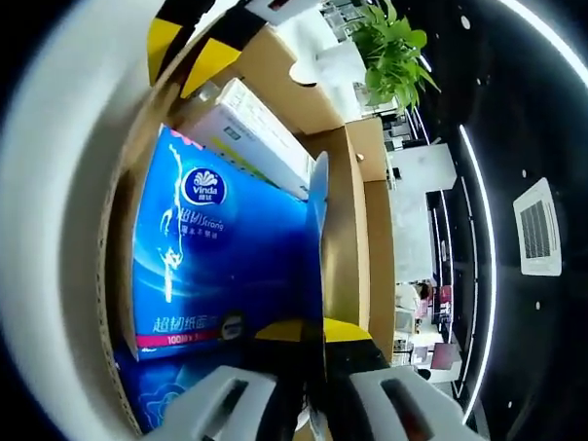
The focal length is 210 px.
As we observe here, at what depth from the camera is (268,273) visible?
11.1 centimetres

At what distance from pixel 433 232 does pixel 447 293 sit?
214.2 cm

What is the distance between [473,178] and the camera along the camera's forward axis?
2.954 meters

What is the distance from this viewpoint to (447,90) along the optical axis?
2.749 meters

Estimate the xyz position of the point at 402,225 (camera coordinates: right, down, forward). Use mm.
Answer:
(519, 20, 889)

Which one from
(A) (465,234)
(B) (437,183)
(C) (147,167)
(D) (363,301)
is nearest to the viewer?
(C) (147,167)

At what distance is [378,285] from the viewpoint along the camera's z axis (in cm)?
27.6

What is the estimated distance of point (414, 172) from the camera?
4.532 meters

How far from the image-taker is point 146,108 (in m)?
0.101

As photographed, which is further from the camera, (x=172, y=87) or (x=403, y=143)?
(x=403, y=143)

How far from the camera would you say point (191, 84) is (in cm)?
9.2

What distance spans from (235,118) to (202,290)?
89 mm

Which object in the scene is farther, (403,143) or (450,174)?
(403,143)

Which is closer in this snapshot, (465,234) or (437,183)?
(465,234)

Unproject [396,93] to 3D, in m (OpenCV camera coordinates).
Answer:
(0.296, -0.377, 0.466)

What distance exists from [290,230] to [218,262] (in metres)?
0.064

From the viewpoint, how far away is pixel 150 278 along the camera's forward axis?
2.25 inches

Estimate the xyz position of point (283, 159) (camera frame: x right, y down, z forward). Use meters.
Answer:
(-0.007, -0.042, 0.135)

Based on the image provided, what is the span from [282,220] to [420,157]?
5.643 m

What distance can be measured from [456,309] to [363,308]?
5554 mm

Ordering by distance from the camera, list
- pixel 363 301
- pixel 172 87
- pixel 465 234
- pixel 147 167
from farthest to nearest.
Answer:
pixel 465 234
pixel 363 301
pixel 172 87
pixel 147 167

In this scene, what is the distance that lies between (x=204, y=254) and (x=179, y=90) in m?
0.141

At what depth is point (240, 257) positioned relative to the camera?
0.096m
